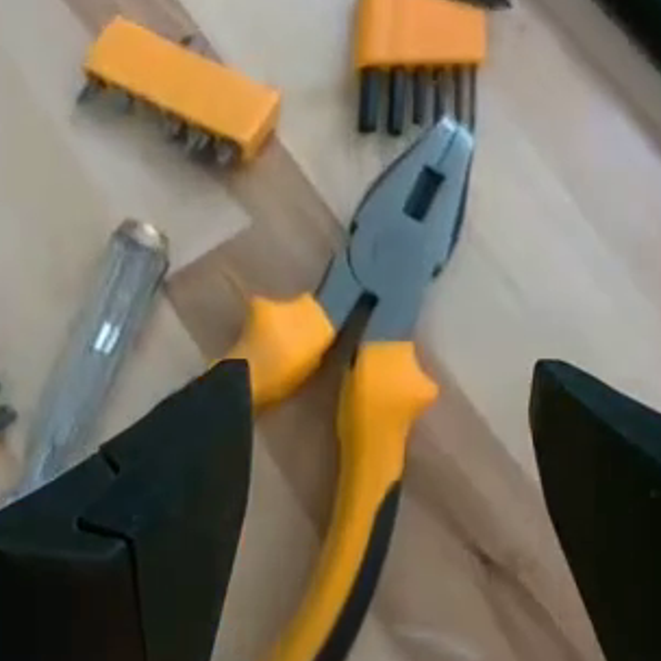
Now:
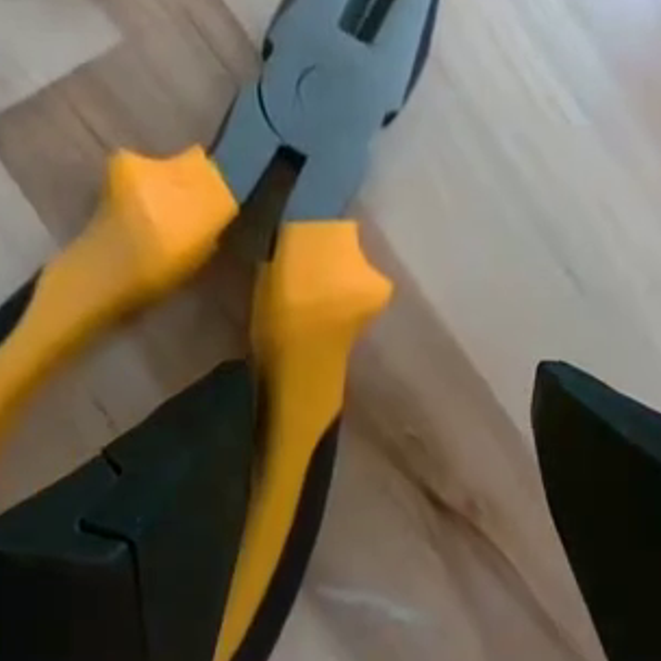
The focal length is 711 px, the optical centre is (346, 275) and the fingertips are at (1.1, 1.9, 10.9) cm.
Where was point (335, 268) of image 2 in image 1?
[397, 372]
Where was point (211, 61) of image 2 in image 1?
[315, 237]
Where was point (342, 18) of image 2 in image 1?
[405, 206]
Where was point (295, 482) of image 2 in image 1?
[364, 529]
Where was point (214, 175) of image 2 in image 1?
[318, 312]
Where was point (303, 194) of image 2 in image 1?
[376, 323]
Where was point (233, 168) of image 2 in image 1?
[331, 307]
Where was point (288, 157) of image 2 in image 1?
[367, 300]
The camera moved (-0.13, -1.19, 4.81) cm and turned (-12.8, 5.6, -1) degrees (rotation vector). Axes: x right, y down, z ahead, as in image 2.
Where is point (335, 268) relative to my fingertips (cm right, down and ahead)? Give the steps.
Same point in image 1: (397, 372)
Lens distortion: small
Without the rotation = (397, 372) rotated by (12.8, -5.6, 1) degrees = (327, 213)
Disparity in y = 213 - 268 = -55 px
Pixels from centre = 213 - 275 = -62 px
Depth = (focal length · move down - pixels from centre · move ahead) / disparity = (711 · (-1.19) - (-62) · 4.81) / (-55) = (-846.09 - (-298.22)) / (-55) = -547.87 / (-55) = 10.0 cm
Right of the camera = (x - centre x) · depth / focal length = (335 - 346) · 10.0 / 711 = -0.2 cm
Down from the camera = (y - centre y) · depth / focal length = (268 - 275) · 10.0 / 711 = -0.1 cm
Offset = (right, down, depth) - fingertips = (-0.2, -0.1, 10.0) - (1.1, 1.9, 10.9) = (-1.3, -2.0, -0.9) cm
Between the fingers? no
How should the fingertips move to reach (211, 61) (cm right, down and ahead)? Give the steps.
Same point in image 1: (315, 237)
Lens distortion: small
Without the rotation = (315, 237) rotated by (12.8, -5.6, 1) degrees = (244, 71)
Disparity in x = 244 - 211 = 33 px
Pixels from centre = 244 - 346 = -102 px
Depth = (focal length · move right - pixels from centre · move ahead) / disparity = (711 · (-0.13) - (-102) · 4.81) / 33 = (-92.43 - (-490.62)) / 33 = 398.19 / 33 = 12.1 cm
Right of the camera = (x - centre x) · depth / focal length = (211 - 346) · 12.1 / 711 = -2.3 cm
Down from the camera = (y - centre y) · depth / focal length = (61 - 275) · 12.1 / 711 = -3.6 cm
Offset = (right, down, depth) - fingertips = (-2.3, -3.6, 12.1) - (1.1, 1.9, 10.9) = (-3.4, -5.5, 1.2) cm
Between the fingers? no
